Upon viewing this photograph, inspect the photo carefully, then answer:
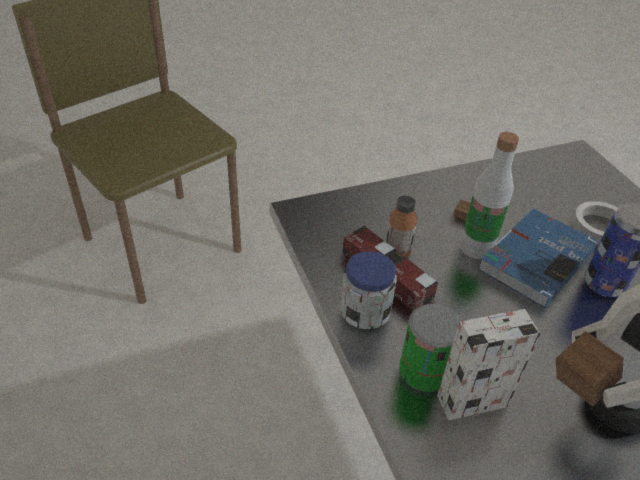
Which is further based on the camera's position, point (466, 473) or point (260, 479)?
point (260, 479)

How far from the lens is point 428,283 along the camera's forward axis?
3.240ft

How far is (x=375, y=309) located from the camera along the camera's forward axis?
92.8 centimetres

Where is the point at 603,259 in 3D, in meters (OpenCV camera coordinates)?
(0.449, 0.031, 0.997)

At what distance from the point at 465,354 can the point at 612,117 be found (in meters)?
2.66

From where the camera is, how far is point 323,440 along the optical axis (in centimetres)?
171.8

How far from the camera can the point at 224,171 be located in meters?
2.58

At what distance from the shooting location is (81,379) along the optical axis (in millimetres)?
1827

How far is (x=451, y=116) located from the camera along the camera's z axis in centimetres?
295.9

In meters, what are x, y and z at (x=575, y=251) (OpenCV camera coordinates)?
(0.436, 0.020, 1.075)

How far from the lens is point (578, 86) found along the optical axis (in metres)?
3.22

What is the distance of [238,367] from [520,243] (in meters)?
1.06

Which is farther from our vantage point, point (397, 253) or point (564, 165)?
point (564, 165)

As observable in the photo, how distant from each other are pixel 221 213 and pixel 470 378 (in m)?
1.71

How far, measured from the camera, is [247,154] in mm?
2670

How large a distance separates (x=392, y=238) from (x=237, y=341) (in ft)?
3.35
